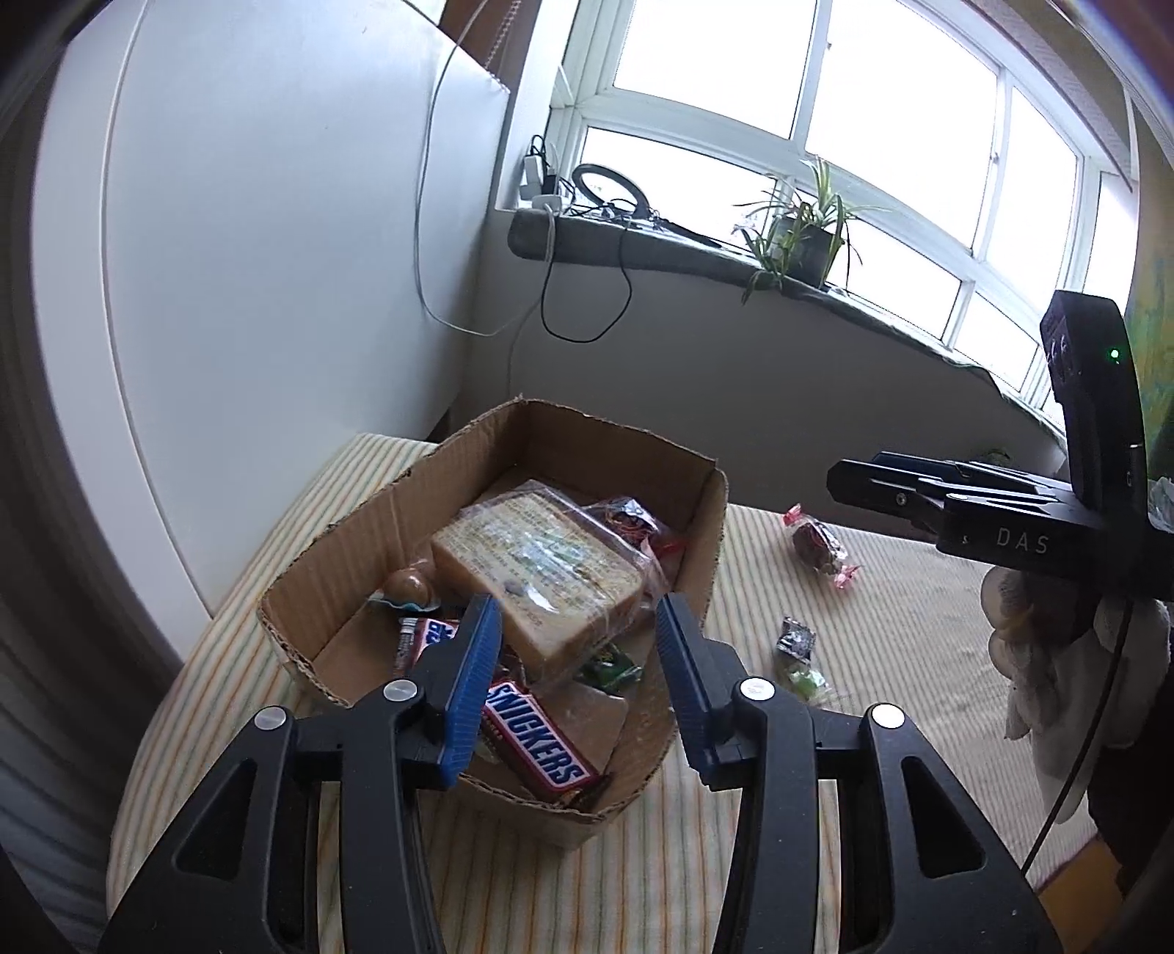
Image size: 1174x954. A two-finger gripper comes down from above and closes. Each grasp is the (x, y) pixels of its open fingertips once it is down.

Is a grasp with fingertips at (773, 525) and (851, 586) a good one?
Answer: Yes

